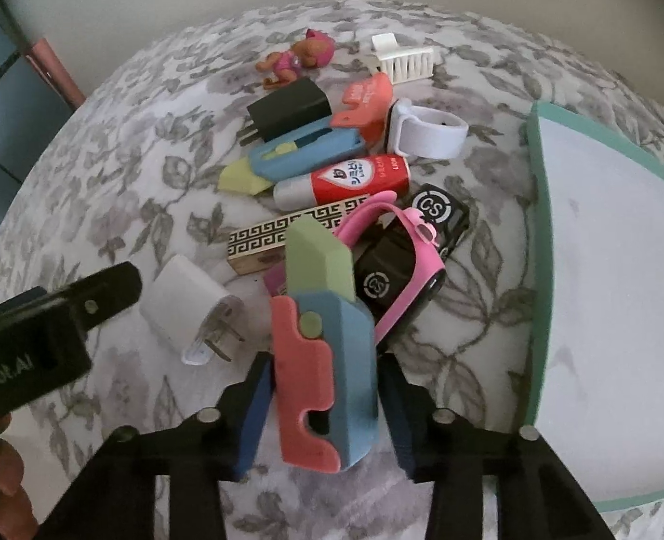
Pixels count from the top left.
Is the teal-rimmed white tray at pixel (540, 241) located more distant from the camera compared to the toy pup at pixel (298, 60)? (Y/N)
N
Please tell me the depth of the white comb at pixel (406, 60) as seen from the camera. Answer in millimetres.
The white comb at pixel (406, 60) lies at roughly 187 millimetres from the camera.
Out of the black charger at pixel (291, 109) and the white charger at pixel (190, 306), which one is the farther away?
Measured from the camera, the farther of the black charger at pixel (291, 109) and the white charger at pixel (190, 306) is the black charger.
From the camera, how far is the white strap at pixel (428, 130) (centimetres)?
Relative to the camera, the white strap at pixel (428, 130) sits at a depth of 13.4 centimetres.
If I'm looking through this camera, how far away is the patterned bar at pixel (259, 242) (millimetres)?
The camera sees the patterned bar at pixel (259, 242) at a depth of 147 millimetres.
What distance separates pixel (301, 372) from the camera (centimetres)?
Relative to the camera, pixel (301, 372) sits at a depth of 9.8 centimetres.
